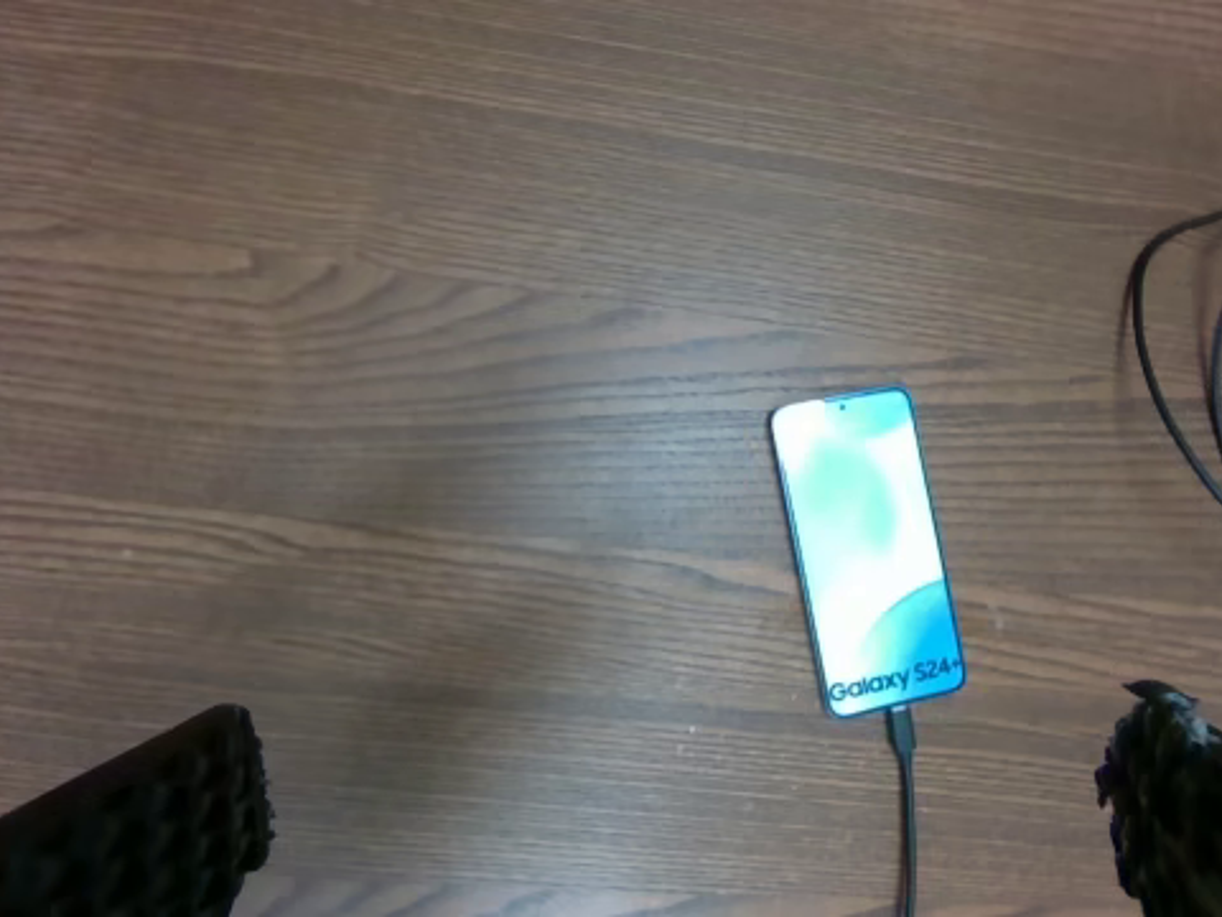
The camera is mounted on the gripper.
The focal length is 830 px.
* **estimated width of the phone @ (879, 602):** 7.4 cm
